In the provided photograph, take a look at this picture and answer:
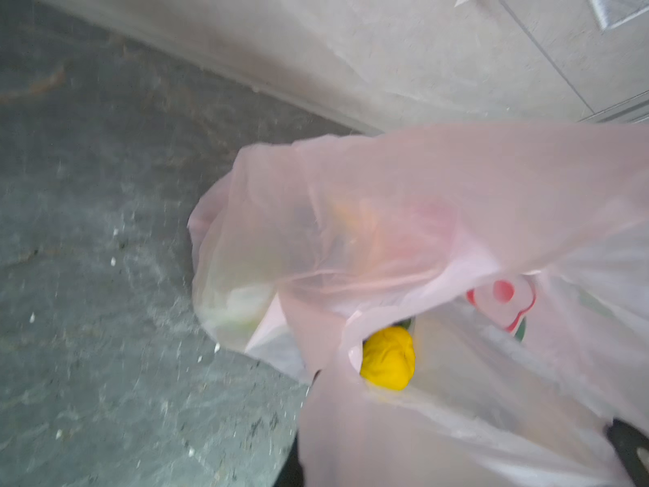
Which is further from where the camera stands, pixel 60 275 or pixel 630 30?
pixel 630 30

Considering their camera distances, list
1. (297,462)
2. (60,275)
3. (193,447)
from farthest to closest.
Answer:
1. (193,447)
2. (60,275)
3. (297,462)

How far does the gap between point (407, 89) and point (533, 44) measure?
6.67 inches

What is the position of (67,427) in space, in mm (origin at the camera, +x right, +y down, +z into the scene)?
(-187, 124, 209)

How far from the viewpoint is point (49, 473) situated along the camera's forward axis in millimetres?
200

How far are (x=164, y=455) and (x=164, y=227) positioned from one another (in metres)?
0.18

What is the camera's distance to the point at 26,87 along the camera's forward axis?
0.756 feet

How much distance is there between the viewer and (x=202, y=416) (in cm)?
25.4

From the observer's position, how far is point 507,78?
0.40 m

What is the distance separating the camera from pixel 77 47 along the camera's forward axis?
0.837 feet

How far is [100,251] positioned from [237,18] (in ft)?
0.86

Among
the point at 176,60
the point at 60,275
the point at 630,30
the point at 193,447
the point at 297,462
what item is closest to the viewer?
the point at 297,462

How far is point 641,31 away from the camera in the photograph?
1.144 ft

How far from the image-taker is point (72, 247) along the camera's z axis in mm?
228

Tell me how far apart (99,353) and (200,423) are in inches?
3.94

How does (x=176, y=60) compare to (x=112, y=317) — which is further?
(x=176, y=60)

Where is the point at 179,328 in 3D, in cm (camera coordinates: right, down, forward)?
(-13.3, 7.3, 25.7)

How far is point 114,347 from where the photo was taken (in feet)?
0.76

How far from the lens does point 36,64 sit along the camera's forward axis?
0.777 ft

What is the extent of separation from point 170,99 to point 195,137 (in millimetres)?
44

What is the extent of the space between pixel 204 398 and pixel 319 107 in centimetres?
37.3

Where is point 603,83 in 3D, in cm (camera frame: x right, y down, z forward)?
(47.3, -25.3, 43.5)

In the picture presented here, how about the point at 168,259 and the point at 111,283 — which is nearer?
the point at 111,283
